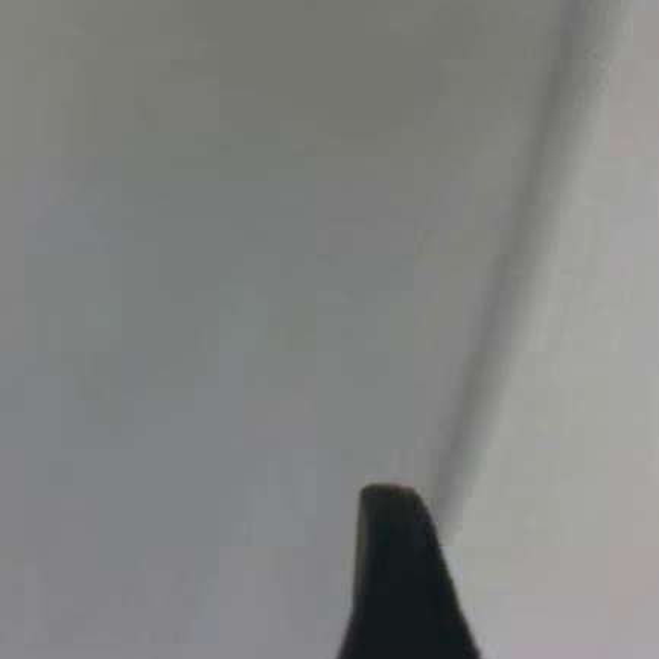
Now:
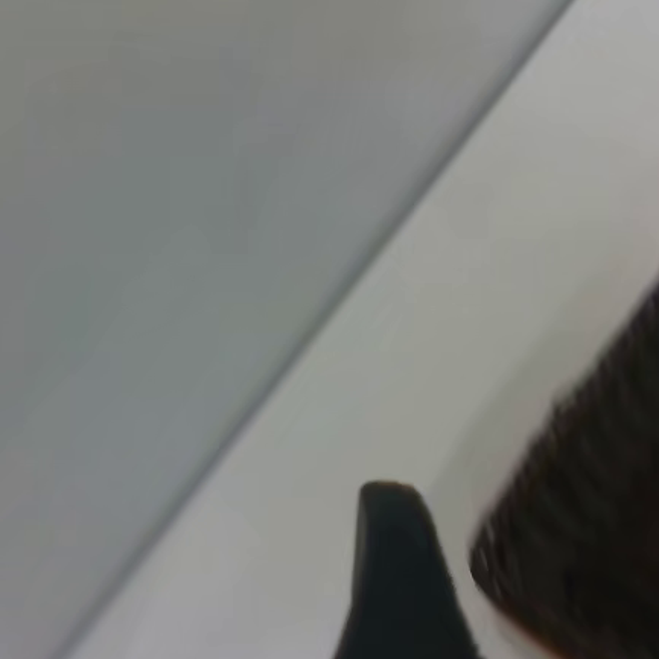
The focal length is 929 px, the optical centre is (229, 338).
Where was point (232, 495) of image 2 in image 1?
[473, 545]
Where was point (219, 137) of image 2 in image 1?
[286, 27]
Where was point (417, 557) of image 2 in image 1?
on the gripper
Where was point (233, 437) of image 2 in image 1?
[450, 456]
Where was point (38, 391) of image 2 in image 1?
[131, 511]
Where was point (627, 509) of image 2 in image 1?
out of view
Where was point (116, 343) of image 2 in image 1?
[227, 399]
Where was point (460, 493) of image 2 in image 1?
out of view
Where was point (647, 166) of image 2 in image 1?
out of view
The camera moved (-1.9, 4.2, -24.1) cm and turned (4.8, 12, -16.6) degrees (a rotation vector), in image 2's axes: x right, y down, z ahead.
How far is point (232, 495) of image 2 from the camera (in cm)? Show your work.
In image 1: (473, 545)
Lens distortion: small
With the camera's turn undone = (473, 545) rotated by (-4.8, -12, 16.6) degrees = (199, 655)
Shift in y = 655 - 495 = 160 px
Pixels from centre = 655 - 338 = 317 px
Depth = (focal length * move down - pixels from centre * move ahead) / shift = (929 * 4.2 - 317 * (-24.1)) / 160 = (3901.8 - (-7639.7)) / 160 = 11541.5 / 160 = 72.1 cm
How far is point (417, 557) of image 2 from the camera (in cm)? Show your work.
In image 1: it moves with the camera, so can't triangulate
Depth: about 10.4 cm
